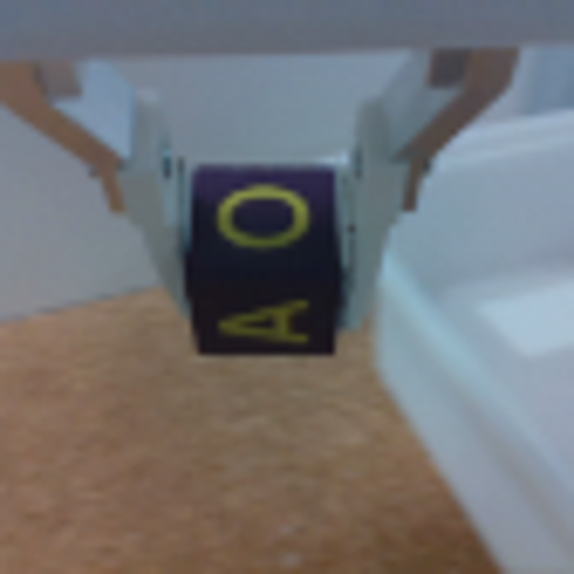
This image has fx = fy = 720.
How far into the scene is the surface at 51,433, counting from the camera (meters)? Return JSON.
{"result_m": 0.387}
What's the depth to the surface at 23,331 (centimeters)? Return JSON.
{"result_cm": 45.3}
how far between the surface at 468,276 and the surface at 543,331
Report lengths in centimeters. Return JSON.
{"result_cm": 5.6}
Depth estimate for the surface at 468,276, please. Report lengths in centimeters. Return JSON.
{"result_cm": 42.3}
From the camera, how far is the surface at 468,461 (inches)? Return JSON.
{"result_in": 12.1}
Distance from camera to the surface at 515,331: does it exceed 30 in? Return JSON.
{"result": false}
